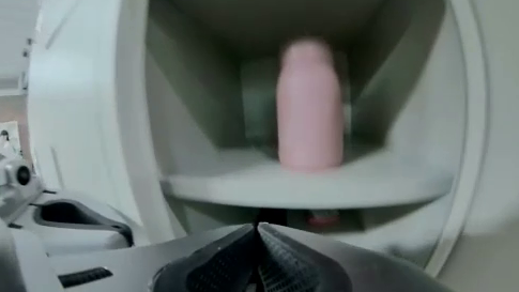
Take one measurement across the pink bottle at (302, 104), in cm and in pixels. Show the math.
Real size ≈ 6.9 cm
Opposite edges: (278, 105), (342, 103)
Size in the image = sqrt((342 - 278)^2 + (105 - 103)^2) = 64 px
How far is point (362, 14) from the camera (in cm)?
20.6
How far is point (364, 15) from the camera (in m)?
0.21
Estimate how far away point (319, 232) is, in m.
0.34
